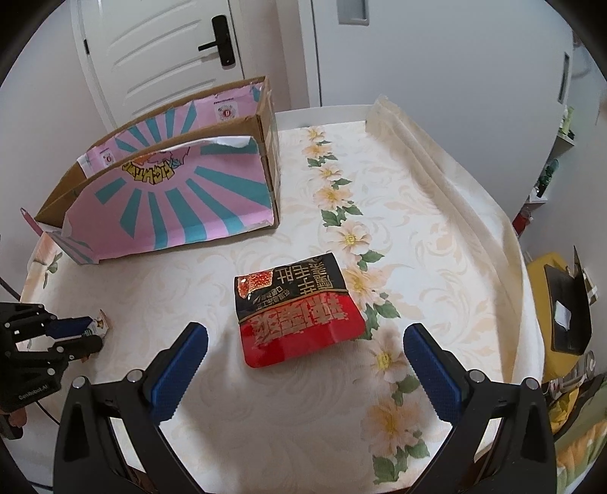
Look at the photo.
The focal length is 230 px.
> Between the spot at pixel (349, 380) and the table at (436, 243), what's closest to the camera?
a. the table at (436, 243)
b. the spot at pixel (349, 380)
b
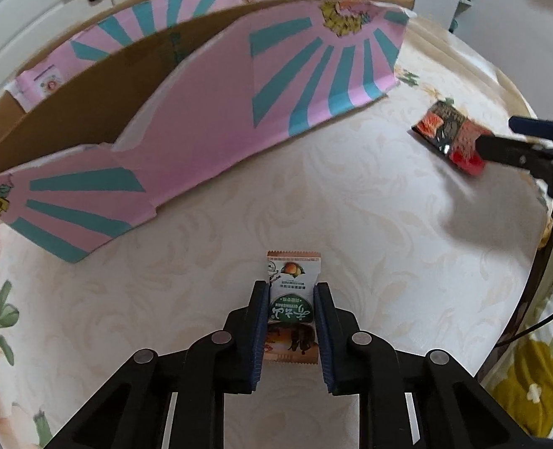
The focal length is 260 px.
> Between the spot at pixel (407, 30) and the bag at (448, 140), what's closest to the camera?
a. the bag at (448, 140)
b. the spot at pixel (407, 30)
a
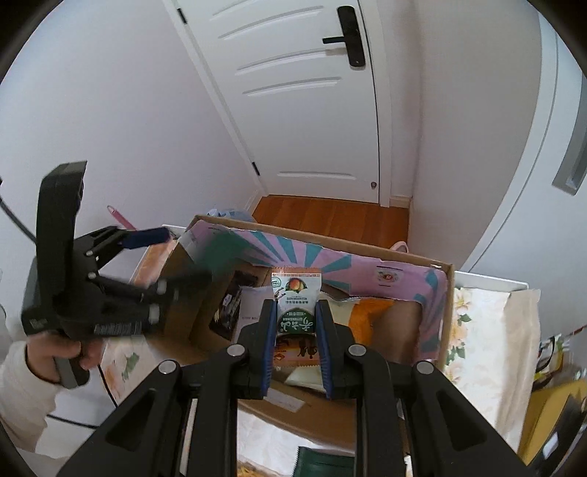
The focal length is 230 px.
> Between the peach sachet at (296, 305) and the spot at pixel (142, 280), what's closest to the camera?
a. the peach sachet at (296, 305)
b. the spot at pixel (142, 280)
a
